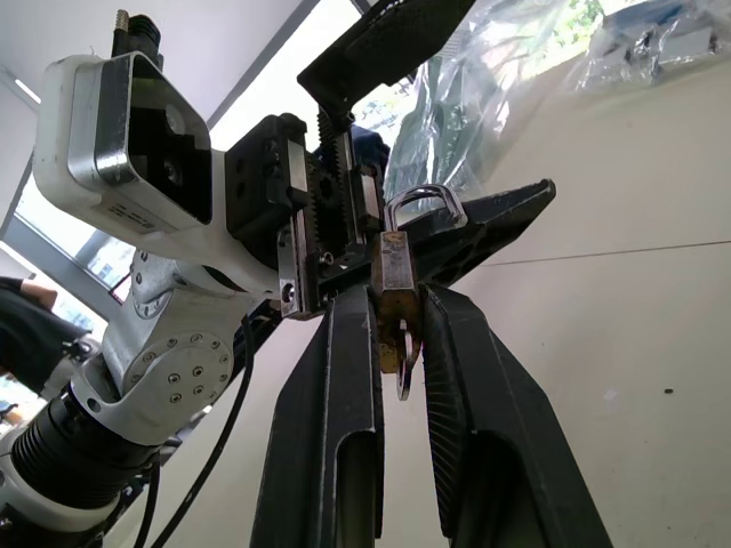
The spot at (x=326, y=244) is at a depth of 161 millimeters.
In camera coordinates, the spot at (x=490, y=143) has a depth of 506 millimeters.
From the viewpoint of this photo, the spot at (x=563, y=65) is 486 millimeters away.
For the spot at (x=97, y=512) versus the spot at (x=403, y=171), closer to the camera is the spot at (x=97, y=512).
